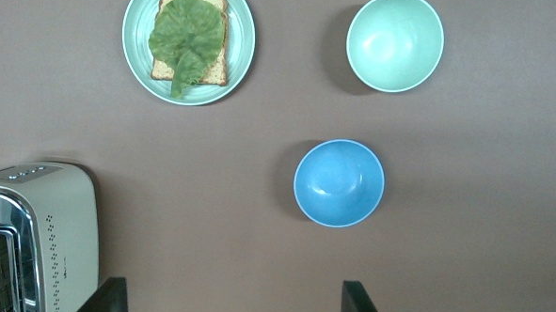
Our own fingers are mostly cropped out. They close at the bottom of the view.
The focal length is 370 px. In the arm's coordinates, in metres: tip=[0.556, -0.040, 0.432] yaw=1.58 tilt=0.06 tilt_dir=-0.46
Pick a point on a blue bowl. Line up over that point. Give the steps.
Blue bowl: at (340, 177)
Going straight down, the gripper lands at: (258, 163)
Offset right in the picture: about 0.130 m
Offset up in the picture: about -0.021 m
Picture right, in the arm's axes = (cos(yaw), sin(yaw)) = (cos(1.58), sin(1.58)) = (-0.009, 1.000)
Picture up, in the arm's axes = (-sin(yaw), cos(yaw)) = (-1.000, -0.009)
Move = offset right * picture right + offset up * picture up = 0.130 * (-0.009, 1.000) + (-0.021) * (-1.000, -0.009) = (0.020, 0.130) m
Goal = tip + move = (0.556, -0.040) + (0.020, 0.130) = (0.576, 0.090) m
Length of the move = sqrt(0.020^2 + 0.130^2) = 0.132 m
Lined up already (within 0.02 m)? 0.132 >= 0.02, so no
